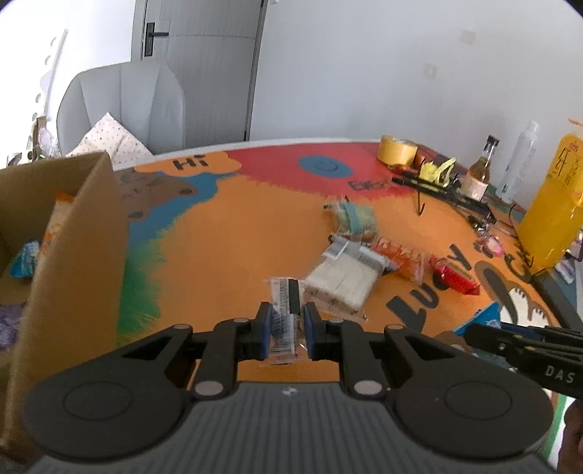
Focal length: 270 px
Question: Is the yellow tape roll at [397, 150] more distant from the camera than 30 centimetres? Answer yes or no.
Answer: Yes.

Question: The orange snack bag at [401, 259] nearer to the lens than the green-blue packet at [355, 217]? Answer yes or no.
Answer: Yes.

Question: How much distance separates the camera from the black rack at [445, 193]? Give it in cm.
Answer: About 44.4 centimetres.

Question: distance from camera to the red bar at [454, 277]? Give it in cm.
Answer: About 24.7 centimetres.

Question: Find the distance between the cardboard box at [73, 255] and the camera. Give it in cm.
Answer: About 10.4 centimetres.

Question: Not the pixel distance, the real one: how far is the red bar at [454, 277] from the yellow tape roll at [397, 150]? Give it in cm.
Answer: About 33.3 centimetres.

Question: From the camera, how far is the grey chair at [124, 109]? Give it in cm.
Answer: About 74.2 centimetres.

